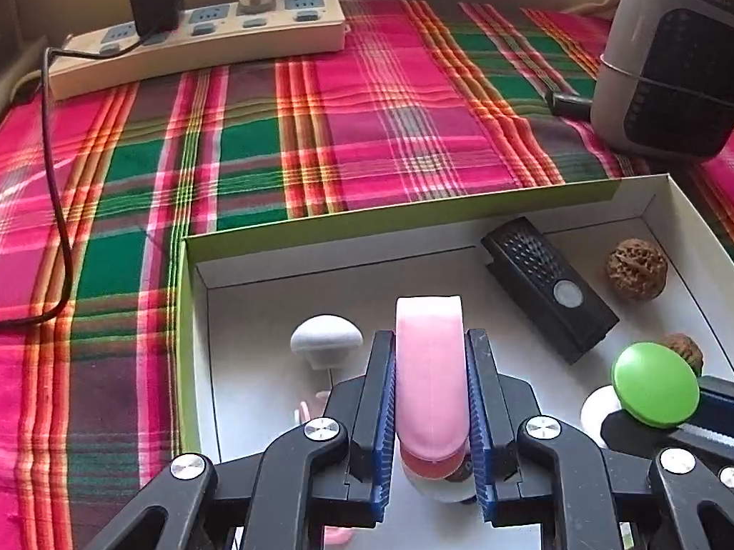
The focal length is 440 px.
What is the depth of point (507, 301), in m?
0.191
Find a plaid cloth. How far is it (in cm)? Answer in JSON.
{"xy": [357, 118], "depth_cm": 26.4}
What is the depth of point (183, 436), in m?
0.103
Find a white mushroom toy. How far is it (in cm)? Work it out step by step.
Position in the image: (325, 339)
Edges: (303, 359), (349, 320)
Size in the image = sqrt((349 - 303)^2 + (359 - 320)^2) = 60 px
Physical size ≈ 2.1 cm
Distance from the camera = focal length * physical size / size in the image = 440 * 2.1 / 60 = 15.4 cm
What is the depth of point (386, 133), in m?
0.255
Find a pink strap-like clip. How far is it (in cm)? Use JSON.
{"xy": [430, 375], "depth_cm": 10.2}
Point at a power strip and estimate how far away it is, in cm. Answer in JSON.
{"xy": [200, 39], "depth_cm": 27.3}
